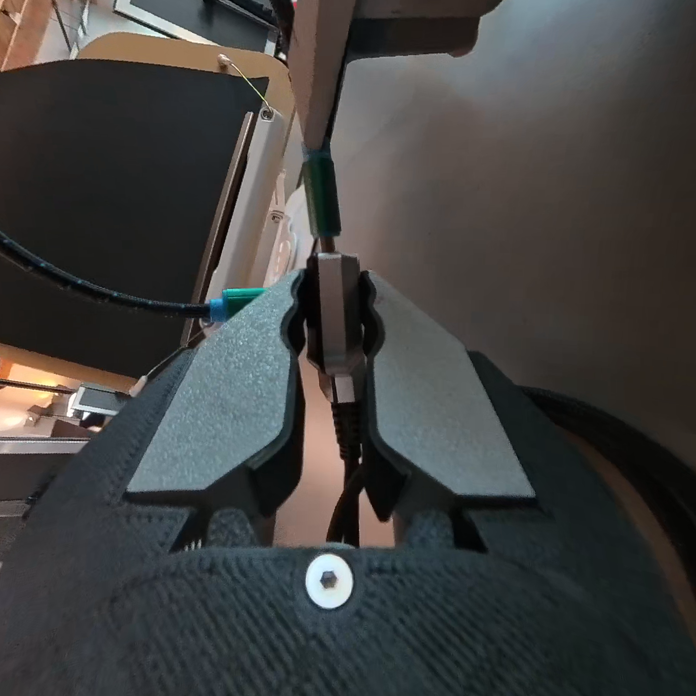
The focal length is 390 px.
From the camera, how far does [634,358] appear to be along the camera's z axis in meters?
0.126

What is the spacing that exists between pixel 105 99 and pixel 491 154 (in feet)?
1.224

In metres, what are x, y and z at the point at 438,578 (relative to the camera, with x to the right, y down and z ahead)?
(0.012, 0.029, 0.054)

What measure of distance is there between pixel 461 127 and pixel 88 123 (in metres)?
0.355

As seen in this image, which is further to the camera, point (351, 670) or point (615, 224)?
point (615, 224)

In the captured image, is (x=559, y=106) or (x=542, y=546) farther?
(x=559, y=106)

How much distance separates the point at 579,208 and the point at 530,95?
76 mm

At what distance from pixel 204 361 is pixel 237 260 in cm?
25.6

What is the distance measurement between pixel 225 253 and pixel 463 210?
0.655 feet

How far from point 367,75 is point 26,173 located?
36.2 cm

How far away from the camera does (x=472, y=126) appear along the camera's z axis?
217mm

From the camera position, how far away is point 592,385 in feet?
0.445

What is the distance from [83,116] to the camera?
352 millimetres

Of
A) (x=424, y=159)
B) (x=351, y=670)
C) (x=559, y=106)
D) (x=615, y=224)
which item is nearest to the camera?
(x=351, y=670)

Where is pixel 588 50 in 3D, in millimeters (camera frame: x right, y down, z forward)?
(103, -129, 159)

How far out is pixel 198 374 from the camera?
0.282ft

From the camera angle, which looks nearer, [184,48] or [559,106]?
[559,106]

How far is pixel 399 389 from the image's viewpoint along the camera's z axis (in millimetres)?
85

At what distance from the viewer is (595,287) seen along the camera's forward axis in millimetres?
140

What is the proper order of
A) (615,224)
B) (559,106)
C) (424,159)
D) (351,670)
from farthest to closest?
(424,159)
(559,106)
(615,224)
(351,670)

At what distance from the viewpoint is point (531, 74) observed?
18.5 centimetres

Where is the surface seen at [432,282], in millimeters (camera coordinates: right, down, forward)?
(48, -40, 221)

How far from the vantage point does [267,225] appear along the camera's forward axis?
0.633 metres
